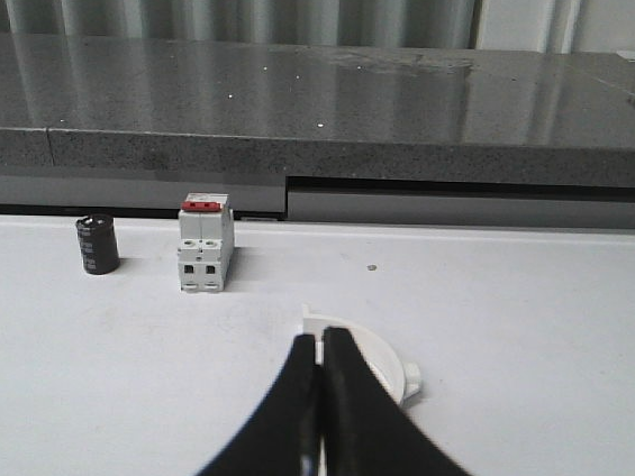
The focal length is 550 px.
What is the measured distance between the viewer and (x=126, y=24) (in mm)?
1099

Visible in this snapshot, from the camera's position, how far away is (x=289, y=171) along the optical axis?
1.787ft

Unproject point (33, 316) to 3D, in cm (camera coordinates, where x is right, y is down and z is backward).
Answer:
(-21.8, 6.0, -43.1)

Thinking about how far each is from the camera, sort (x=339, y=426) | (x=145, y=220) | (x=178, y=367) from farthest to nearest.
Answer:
(x=145, y=220) → (x=178, y=367) → (x=339, y=426)

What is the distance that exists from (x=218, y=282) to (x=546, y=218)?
1.171 feet

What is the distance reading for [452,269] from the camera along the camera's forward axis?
51.3 cm

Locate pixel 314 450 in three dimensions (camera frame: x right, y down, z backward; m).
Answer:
(0.000, 0.030, -0.080)

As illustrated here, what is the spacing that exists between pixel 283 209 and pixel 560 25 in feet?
2.676

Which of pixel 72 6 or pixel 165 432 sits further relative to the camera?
pixel 72 6

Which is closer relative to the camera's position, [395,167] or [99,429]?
[99,429]

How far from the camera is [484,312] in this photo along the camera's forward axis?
0.455m

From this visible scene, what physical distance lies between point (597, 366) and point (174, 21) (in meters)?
1.014

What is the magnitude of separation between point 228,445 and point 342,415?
0.018m

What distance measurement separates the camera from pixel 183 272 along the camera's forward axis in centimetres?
45.6

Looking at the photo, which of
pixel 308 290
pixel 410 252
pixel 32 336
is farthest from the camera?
pixel 410 252

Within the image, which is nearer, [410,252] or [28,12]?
[410,252]

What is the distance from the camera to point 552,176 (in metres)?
0.546

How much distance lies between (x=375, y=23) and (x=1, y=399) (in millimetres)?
984

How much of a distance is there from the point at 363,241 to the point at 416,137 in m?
0.117

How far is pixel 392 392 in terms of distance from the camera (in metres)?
0.351

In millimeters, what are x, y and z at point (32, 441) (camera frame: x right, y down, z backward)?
(-165, 118, -326)

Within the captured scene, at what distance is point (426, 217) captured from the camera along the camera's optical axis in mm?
592

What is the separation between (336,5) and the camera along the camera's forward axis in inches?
41.79
